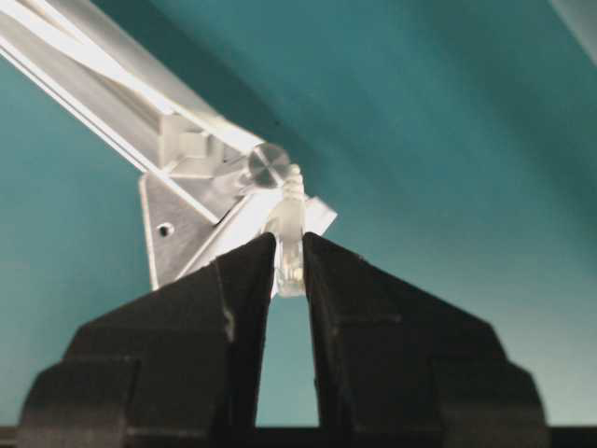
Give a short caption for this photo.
Gripper holding a small pale part over a teal surface

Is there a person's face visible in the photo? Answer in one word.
No

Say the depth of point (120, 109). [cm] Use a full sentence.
The distance between the lens and point (120, 109) is 19.8cm.

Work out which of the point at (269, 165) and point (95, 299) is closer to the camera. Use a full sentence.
When the point at (269, 165) and point (95, 299) are compared by distance to the camera, the closer is the point at (269, 165).

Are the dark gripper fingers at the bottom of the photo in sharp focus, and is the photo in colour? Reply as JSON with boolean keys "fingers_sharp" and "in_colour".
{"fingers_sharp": false, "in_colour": true}

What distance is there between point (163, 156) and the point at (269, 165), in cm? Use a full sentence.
Measured point to point, point (163, 156) and the point at (269, 165) are 4.3cm apart.

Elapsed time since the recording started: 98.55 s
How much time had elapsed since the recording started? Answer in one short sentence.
98.55 seconds had elapsed since the recording started.

